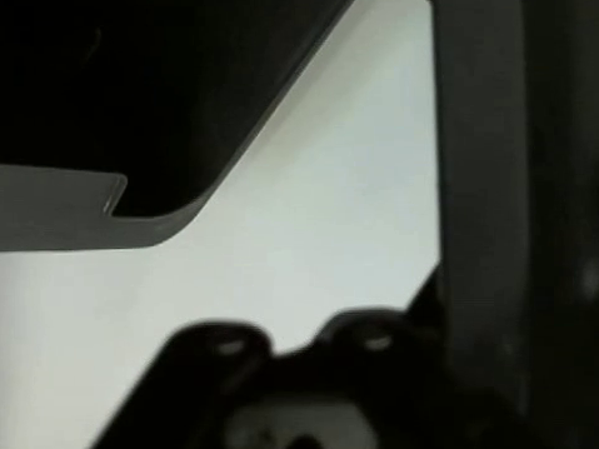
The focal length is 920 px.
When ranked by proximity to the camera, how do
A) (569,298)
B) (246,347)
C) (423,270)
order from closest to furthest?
(246,347) < (569,298) < (423,270)

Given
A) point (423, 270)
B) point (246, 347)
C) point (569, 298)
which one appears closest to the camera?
point (246, 347)

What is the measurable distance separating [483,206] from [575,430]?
5.7 cm

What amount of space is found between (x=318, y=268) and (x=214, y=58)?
0.656ft

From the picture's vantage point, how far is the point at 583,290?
0.160 metres

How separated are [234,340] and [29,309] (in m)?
0.868

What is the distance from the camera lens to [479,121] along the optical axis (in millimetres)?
125

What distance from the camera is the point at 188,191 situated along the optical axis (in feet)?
2.457

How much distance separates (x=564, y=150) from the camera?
0.155 meters

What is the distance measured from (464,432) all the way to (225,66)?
2.226 ft

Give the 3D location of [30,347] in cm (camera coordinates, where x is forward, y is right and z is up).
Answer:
(95.3, -26.0, -11.9)

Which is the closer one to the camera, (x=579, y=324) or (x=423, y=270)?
(x=579, y=324)

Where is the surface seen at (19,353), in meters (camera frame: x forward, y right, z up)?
(0.960, -0.272, -0.126)

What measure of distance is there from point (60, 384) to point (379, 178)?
39.3cm

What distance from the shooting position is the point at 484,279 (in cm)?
12.6

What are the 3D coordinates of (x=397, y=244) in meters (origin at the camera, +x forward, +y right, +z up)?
(0.774, 0.083, -0.017)

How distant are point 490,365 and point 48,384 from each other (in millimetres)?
877

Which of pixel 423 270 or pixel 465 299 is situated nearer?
pixel 465 299

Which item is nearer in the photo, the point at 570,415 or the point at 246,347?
the point at 246,347

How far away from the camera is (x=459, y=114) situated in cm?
12.5

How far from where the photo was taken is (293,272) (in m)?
0.819

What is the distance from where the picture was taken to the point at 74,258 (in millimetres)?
920

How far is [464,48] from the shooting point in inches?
4.88
